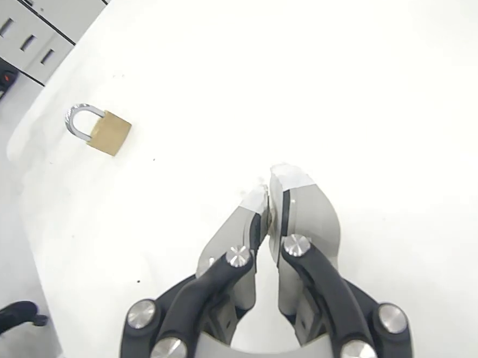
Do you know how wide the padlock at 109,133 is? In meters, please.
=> 0.041 m.
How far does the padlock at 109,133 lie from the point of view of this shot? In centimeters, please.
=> 29.0 cm.
